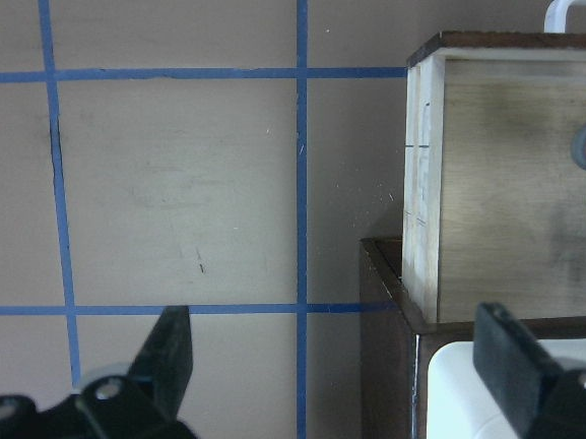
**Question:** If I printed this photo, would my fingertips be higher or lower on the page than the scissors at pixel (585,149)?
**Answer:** Lower

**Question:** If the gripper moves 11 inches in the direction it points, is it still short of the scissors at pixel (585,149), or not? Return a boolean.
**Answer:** False

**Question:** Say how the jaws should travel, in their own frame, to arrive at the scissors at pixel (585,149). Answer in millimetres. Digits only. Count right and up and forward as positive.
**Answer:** (189, 32, 193)

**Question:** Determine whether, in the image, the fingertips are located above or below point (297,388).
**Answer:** Above

